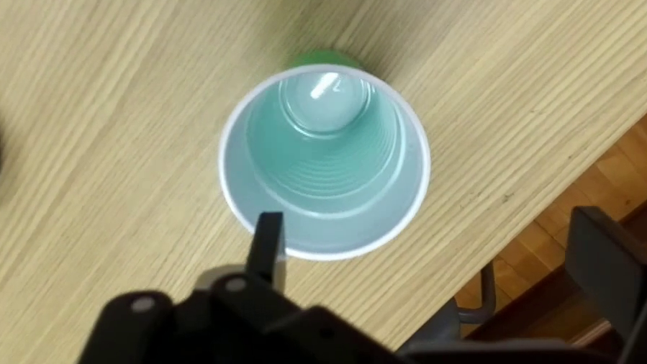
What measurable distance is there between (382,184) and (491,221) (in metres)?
0.143

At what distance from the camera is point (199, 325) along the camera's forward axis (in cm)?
11.2

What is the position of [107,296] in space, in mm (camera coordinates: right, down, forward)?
(-165, 87, 407)

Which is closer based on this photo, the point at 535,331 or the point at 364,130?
the point at 364,130

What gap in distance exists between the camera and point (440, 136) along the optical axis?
13.63 inches

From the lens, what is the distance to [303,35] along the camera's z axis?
1.045 feet

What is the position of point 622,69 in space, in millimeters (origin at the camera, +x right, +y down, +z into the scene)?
(184, -69, 323)

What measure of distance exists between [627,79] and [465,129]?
0.102 metres

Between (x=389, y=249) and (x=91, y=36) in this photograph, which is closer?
(x=91, y=36)

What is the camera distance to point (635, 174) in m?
1.184

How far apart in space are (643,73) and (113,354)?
34.3 centimetres

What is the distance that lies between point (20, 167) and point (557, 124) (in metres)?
0.358

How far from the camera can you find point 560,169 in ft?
1.163

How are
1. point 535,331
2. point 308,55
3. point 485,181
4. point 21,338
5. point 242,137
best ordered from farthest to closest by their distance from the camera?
point 535,331
point 21,338
point 485,181
point 308,55
point 242,137

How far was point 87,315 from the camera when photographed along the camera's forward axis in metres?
0.415

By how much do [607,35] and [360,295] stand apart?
9.51 inches

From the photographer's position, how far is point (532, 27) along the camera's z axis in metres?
0.314

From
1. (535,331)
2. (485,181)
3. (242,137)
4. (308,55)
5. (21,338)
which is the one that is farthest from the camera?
(535,331)

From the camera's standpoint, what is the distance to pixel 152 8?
0.312m

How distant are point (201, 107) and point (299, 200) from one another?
113 mm

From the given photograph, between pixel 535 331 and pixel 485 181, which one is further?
pixel 535 331

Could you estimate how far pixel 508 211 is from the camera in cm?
36.9

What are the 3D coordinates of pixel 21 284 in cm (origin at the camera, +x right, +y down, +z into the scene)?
(-22.8, 7.8, 40.1)
